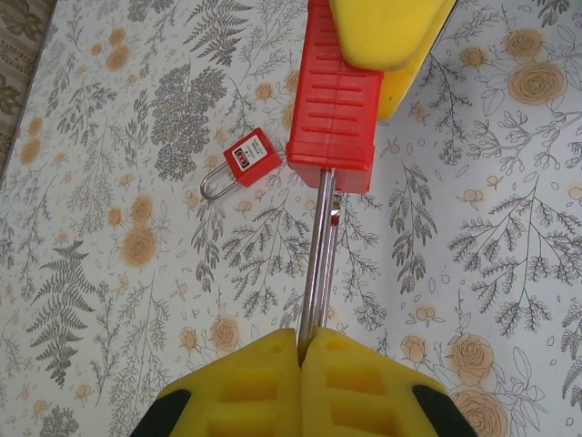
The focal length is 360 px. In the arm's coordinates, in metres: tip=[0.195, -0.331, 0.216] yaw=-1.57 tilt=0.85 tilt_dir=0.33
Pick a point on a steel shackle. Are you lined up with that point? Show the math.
Steel shackle: at (318, 264)
Going straight down, the gripper lands at: (392, 345)
Offset right in the image ~ 0.010 m (measured parallel to the ground, though from here the point appears left of the landing spot)
Offset up in the image ~ 0.018 m
Image right, in the arm's axes = (cos(yaw), sin(yaw)) = (cos(-1.57), sin(-1.57)) = (0.001, -1.000)
Image up, in the arm's axes = (-sin(yaw), cos(yaw)) = (1.000, 0.001)
Move = offset right * image right + offset up * image up = 0.010 * (0.001, -1.000) + 0.018 * (1.000, 0.001) = (0.018, -0.010) m
Target = tip + move = (0.195, -0.331) + (0.018, -0.010) = (0.213, -0.341) m
Distance to move = sqrt(0.018**2 + (-0.010)**2) = 0.021 m
Lined up (within 0.02 m)? 0.021 >= 0.02, so no
